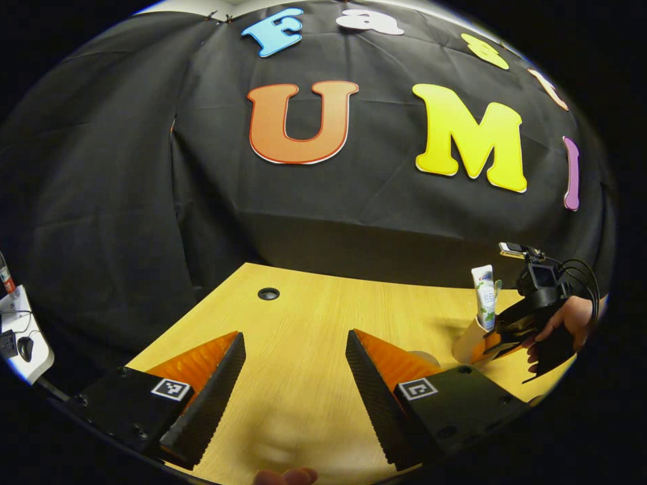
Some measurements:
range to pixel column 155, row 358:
21.2 centimetres
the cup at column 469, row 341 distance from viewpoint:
26.1 centimetres
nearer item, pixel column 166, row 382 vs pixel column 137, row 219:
Pixel column 166, row 382
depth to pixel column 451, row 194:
44.8 centimetres
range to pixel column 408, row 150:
45.1 centimetres
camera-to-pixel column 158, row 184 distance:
41.7 centimetres
